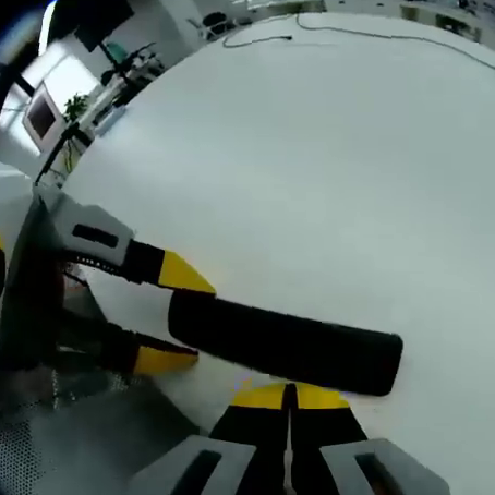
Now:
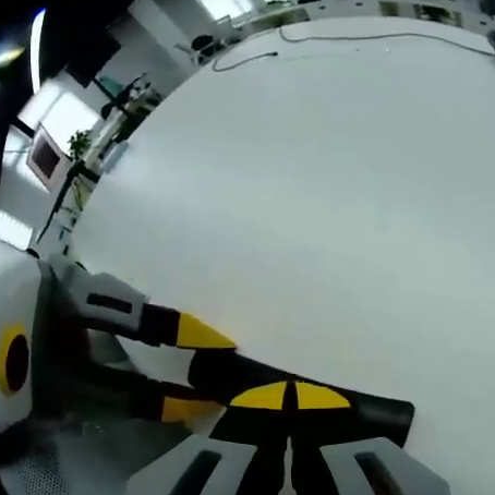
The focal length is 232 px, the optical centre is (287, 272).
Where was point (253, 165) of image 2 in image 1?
[251, 130]
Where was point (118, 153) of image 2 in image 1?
[115, 116]
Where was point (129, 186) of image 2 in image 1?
[123, 146]
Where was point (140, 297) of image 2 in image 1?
[127, 231]
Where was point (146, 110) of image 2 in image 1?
[147, 79]
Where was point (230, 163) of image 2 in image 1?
[229, 127]
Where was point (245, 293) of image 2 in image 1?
[230, 244]
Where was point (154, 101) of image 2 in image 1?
[156, 72]
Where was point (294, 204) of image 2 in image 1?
[287, 166]
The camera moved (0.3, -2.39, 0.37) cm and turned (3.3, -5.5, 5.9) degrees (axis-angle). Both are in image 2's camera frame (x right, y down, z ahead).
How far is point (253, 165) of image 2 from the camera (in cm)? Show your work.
Match in image 1: (251, 130)
Lens distortion: too large to triangulate
Depth by eye ~ 21.8 cm
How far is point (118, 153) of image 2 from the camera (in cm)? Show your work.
Match in image 1: (115, 116)
Lens distortion: too large to triangulate
Depth by eye ~ 47.0 cm
